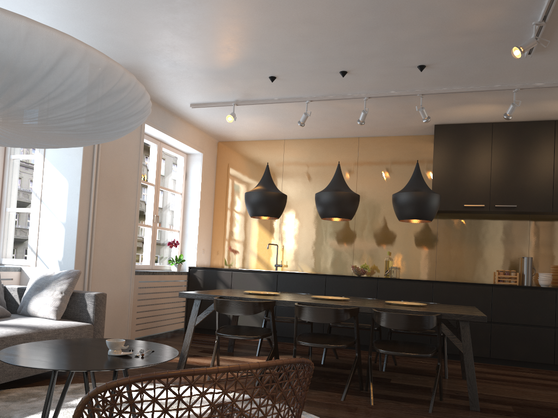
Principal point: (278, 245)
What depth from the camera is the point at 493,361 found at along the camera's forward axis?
5336mm

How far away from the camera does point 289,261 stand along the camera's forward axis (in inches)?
269

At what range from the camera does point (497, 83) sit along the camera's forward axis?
4546 millimetres

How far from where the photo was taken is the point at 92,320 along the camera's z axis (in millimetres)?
3945

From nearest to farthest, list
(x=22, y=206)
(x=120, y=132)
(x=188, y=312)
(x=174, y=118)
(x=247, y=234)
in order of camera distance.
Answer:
(x=120, y=132) < (x=174, y=118) < (x=188, y=312) < (x=247, y=234) < (x=22, y=206)

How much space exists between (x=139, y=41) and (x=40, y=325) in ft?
8.01

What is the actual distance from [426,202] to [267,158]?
135 inches

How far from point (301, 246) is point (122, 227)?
8.45 feet

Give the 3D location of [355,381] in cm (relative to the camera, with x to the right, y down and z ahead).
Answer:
(66, 117, 415)

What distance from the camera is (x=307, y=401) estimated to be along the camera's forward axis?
11.3 feet

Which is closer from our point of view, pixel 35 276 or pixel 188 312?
pixel 35 276

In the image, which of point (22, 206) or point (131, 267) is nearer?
point (131, 267)

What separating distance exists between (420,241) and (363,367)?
2.23 m

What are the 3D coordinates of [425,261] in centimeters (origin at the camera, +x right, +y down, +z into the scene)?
(191, 21, 626)

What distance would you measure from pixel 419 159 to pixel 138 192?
3.60 m

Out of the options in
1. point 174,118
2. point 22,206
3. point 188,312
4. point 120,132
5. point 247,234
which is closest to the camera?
point 120,132

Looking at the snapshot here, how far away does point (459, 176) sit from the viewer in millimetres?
5745

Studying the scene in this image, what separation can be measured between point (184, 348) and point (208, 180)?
340 centimetres

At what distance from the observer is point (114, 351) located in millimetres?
2362

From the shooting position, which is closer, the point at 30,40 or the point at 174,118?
the point at 30,40

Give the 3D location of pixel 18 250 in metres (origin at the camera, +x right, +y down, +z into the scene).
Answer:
(-28.14, 0.53, 52.11)

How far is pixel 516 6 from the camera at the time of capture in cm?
325

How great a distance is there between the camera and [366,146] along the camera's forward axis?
6585mm
